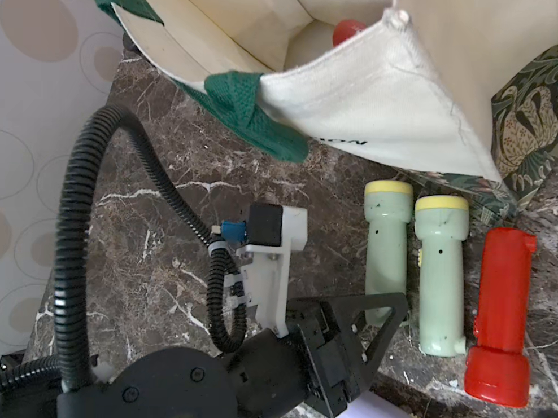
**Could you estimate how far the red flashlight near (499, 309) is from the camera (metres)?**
It's roughly 0.250 m from the lens.

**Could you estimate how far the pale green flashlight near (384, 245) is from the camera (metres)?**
It's roughly 0.319 m from the lens.

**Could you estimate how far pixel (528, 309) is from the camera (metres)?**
It's roughly 0.266 m from the lens.

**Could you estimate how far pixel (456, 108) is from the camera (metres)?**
It's roughly 0.161 m from the lens.

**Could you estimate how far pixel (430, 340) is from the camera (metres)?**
It's roughly 0.281 m from the lens.

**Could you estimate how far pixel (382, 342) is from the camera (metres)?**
It's roughly 0.277 m from the lens.

